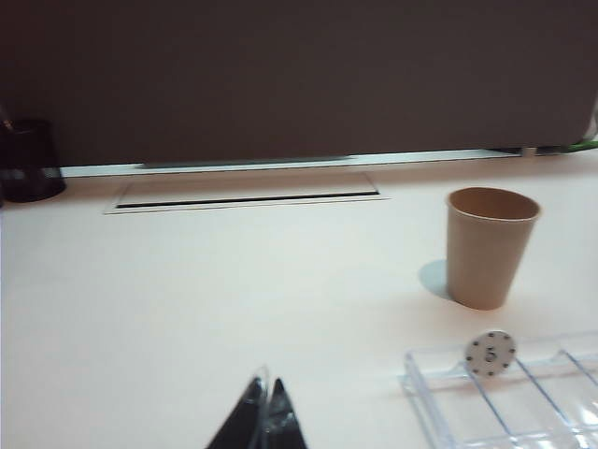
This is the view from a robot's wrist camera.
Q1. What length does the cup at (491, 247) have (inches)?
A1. 4.2 in.

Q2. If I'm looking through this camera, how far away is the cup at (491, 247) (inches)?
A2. 13.3 in.

